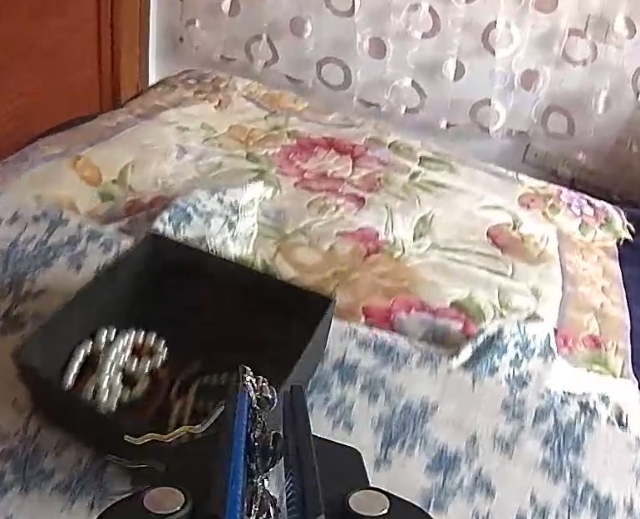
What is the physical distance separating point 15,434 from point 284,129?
45.86 inches

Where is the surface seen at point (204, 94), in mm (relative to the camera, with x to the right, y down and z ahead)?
(-312, -459, 1338)

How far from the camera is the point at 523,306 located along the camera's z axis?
0.87m

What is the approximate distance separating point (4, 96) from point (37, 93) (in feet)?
0.36

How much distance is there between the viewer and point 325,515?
0.08 metres

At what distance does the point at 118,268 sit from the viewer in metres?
0.29

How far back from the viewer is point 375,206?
1.07 metres

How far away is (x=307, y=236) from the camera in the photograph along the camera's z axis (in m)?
0.93

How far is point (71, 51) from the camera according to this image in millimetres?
1114

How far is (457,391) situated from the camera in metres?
0.32

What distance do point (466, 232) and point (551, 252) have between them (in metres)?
0.20

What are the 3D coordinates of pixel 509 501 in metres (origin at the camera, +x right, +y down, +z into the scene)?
(0.112, 0.136, 0.256)

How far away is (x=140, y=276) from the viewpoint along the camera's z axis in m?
0.31

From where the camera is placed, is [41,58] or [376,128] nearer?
[41,58]

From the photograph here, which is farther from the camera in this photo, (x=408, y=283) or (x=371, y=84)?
(x=371, y=84)

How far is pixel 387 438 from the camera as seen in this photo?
0.28m

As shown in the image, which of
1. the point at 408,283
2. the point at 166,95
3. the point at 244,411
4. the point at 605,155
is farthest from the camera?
the point at 605,155

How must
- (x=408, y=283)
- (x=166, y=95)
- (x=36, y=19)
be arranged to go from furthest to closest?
(x=166, y=95), (x=36, y=19), (x=408, y=283)

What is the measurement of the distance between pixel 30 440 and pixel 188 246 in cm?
15.1

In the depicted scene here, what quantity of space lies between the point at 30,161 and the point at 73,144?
0.12 metres

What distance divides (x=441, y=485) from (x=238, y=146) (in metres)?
1.06

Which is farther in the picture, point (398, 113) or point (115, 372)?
point (398, 113)

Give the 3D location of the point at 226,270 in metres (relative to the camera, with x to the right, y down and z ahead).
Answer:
(-0.056, 0.006, 0.302)
